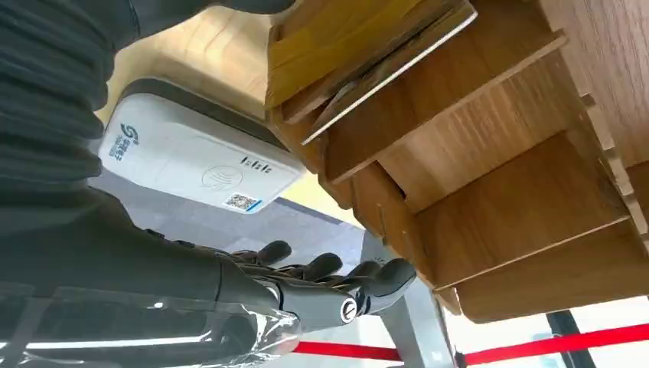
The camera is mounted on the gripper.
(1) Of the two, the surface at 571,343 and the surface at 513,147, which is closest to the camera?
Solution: the surface at 513,147
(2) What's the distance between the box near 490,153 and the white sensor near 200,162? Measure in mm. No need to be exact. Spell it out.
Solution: one hundred seventy-eight millimetres
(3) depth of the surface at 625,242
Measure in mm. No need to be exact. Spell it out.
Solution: one hundred sixty-three millimetres
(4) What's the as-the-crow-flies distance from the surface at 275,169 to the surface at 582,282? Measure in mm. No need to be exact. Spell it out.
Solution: one hundred ninety millimetres
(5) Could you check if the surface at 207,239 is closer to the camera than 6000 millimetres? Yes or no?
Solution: yes
